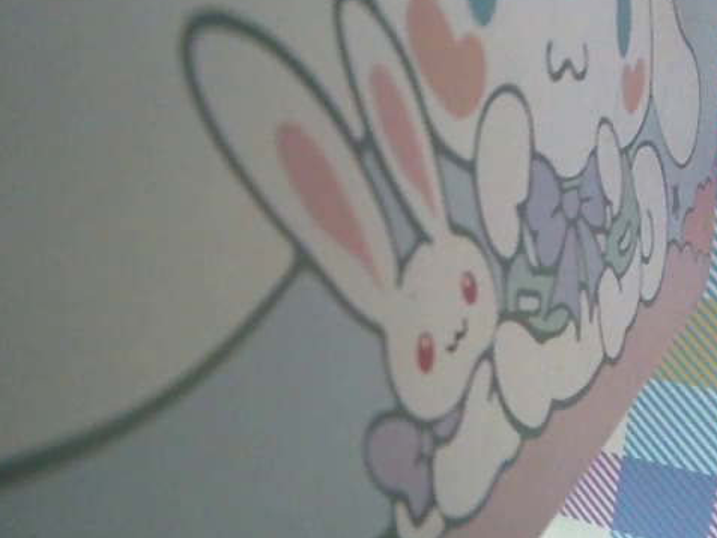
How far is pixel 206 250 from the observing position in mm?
32

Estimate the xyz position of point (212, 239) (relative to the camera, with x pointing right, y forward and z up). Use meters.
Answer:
(-0.008, 0.033, 0.002)

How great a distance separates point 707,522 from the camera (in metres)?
0.584

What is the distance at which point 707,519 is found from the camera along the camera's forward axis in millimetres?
584

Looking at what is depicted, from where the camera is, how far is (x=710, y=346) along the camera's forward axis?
0.570 meters

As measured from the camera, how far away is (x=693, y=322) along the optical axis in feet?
1.886

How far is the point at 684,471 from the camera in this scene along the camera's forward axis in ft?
1.937

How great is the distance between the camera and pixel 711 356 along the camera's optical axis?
570 millimetres

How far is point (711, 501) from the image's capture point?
0.581m

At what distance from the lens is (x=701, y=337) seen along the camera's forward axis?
57.2cm
